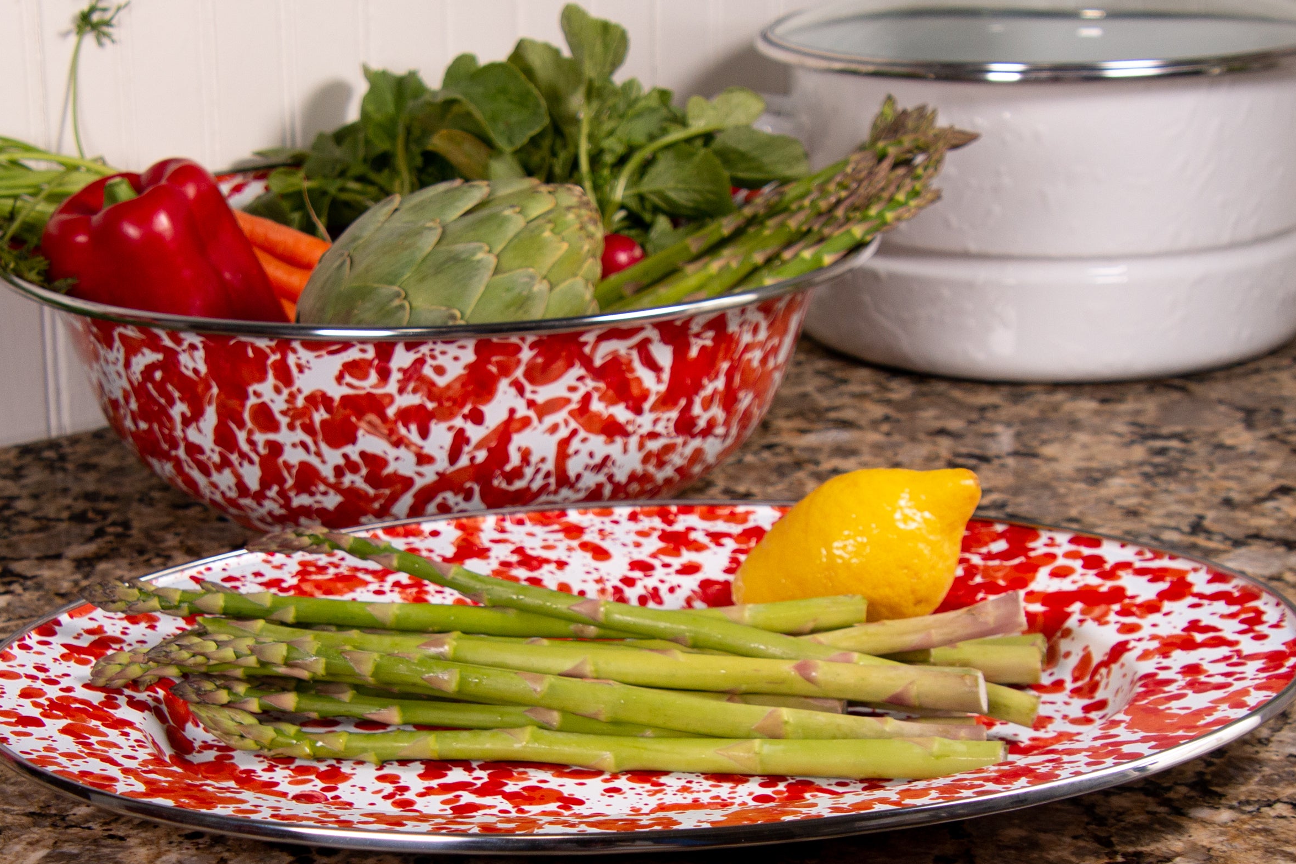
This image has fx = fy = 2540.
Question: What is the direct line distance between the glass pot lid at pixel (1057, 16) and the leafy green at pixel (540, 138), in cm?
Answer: 22.8 cm

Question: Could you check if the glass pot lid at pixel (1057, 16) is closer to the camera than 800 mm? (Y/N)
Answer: N

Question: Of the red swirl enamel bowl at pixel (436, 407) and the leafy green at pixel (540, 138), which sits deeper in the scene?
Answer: The leafy green

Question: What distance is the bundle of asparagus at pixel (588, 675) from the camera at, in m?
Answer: 0.735 m

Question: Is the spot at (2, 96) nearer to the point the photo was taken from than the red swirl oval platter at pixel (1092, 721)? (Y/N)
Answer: N

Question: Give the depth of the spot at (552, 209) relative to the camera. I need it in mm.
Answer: 881 mm

